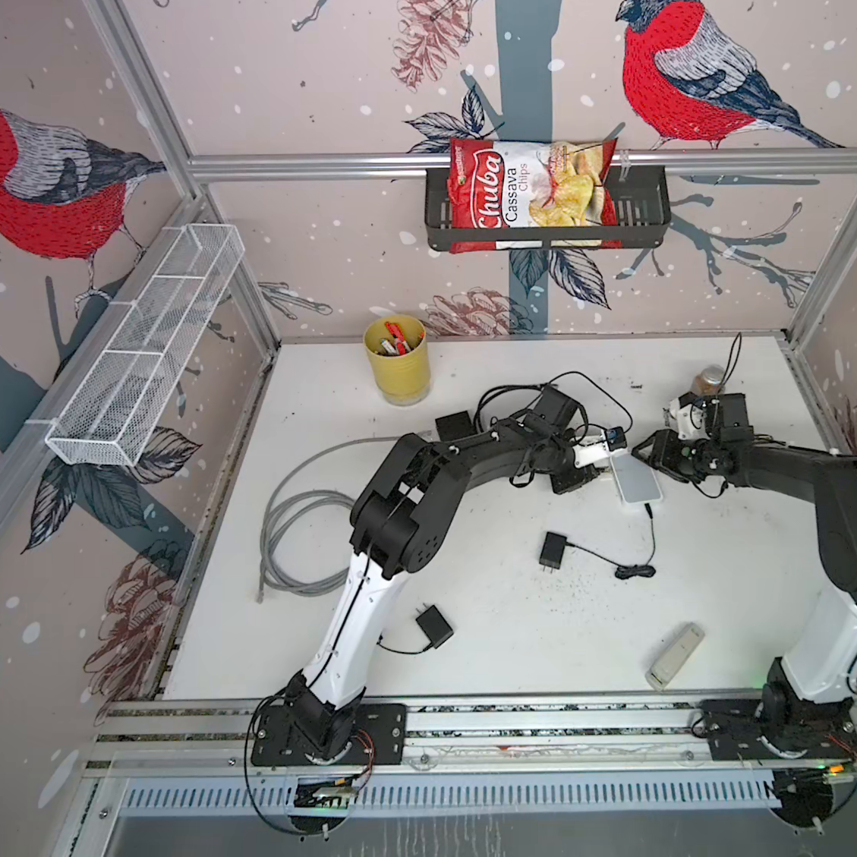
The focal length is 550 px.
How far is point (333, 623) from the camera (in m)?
0.629
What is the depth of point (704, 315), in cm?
123.5
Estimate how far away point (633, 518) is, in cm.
95.6
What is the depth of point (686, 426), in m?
0.925
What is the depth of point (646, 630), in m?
0.840
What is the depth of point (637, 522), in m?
0.950
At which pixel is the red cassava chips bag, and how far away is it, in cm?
(491, 183), 88.8 cm
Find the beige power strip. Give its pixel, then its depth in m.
(685, 643), 0.790 m
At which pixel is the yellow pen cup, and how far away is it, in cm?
(396, 345), 105.9 cm
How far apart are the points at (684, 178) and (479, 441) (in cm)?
64.8
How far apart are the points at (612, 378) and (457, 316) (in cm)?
37.0
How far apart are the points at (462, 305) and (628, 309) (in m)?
0.368
